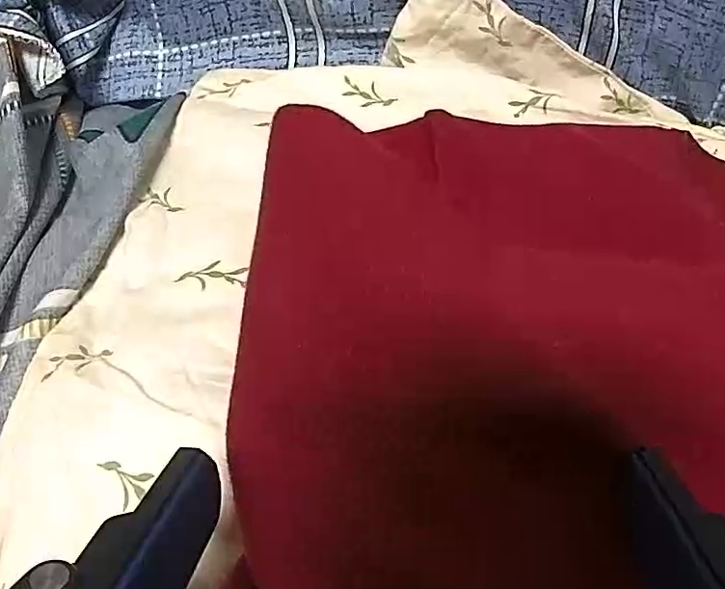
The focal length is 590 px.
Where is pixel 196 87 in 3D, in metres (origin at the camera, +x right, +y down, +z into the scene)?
(-0.080, -0.097, 0.261)

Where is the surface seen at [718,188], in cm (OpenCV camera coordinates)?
(13.9, -4.2, 20.0)

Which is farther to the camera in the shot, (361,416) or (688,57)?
(688,57)

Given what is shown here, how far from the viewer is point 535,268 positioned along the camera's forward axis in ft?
0.51

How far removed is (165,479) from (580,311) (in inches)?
4.06

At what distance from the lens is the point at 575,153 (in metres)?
0.20

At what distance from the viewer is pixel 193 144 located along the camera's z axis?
0.765ft

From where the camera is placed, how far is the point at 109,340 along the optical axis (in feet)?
0.55

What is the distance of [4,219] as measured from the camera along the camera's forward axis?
213 mm

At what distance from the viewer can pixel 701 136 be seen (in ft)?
0.74

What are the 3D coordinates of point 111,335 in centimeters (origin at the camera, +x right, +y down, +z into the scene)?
(-7.7, 1.2, 17.0)

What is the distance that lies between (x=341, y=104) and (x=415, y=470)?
175mm

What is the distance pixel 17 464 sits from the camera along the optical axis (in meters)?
0.14

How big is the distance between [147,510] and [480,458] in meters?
0.07

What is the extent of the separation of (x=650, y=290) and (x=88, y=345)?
16.6cm

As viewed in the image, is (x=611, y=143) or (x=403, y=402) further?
(x=611, y=143)

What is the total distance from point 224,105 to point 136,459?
166mm

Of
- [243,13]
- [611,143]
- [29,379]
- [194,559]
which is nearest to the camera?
[194,559]

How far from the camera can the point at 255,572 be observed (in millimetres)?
111

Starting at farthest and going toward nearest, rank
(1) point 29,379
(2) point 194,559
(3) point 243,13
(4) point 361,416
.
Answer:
1. (3) point 243,13
2. (1) point 29,379
3. (4) point 361,416
4. (2) point 194,559

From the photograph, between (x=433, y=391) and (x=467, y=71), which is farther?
(x=467, y=71)

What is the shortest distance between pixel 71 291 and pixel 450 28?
7.11 inches

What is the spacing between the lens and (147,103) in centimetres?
28.9
